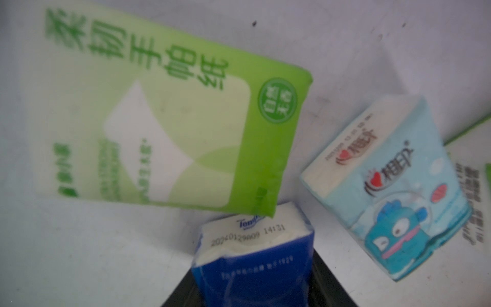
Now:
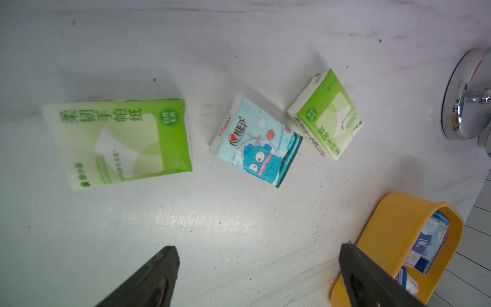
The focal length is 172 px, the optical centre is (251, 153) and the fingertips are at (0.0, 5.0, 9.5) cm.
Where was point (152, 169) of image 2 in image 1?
[207, 199]
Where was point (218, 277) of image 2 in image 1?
out of view
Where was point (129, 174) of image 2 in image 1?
[160, 197]
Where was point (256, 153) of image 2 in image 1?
[398, 220]
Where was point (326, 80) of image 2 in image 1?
out of view
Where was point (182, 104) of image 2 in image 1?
[308, 80]
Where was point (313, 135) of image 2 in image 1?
[483, 208]
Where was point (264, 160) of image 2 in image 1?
[404, 235]
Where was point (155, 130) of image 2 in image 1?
[240, 121]
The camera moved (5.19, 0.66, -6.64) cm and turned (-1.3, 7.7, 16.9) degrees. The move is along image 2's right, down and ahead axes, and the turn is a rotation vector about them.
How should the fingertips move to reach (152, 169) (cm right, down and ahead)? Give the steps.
Same point in image 1: (207, 199)
Lens distortion: small
Without the rotation = (207, 199) rotated by (1.3, -7.7, -16.9) degrees = (198, 211)
Shift in x = 198 - 152 = 46 px
Pixels from centre = 198 - 251 = -53 px
Depth = (focal length * move right - pixels from centre * move ahead) / shift = (172 * 5.19 - (-53) * (-6.64)) / 46 = (892.68 - 351.92) / 46 = 540.76 / 46 = 11.8 cm
Right of the camera = (x - centre x) * depth / focal length = (152 - 251) * 11.8 / 172 = -6.8 cm
Down from the camera = (y - centre y) * depth / focal length = (169 - 153) * 11.8 / 172 = 1.1 cm
Offset = (right, down, depth) - fingertips = (-6.8, 1.1, 11.8) - (0.0, 5.0, 9.5) = (-6.8, -3.9, 2.3) cm
Between the fingers? no
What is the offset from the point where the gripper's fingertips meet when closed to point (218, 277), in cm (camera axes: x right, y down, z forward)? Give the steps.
Same point in image 1: out of view, so can't triangulate
Depth by eye ~ 20.0 cm
Right of the camera ~ -3.8 cm
Down from the camera ~ 13.6 cm
Offset = (right, down, depth) - fingertips = (-3.8, 13.6, 20.0) - (0.0, 5.0, 9.5) = (-3.8, 8.6, 10.5) cm
Between the fingers? no
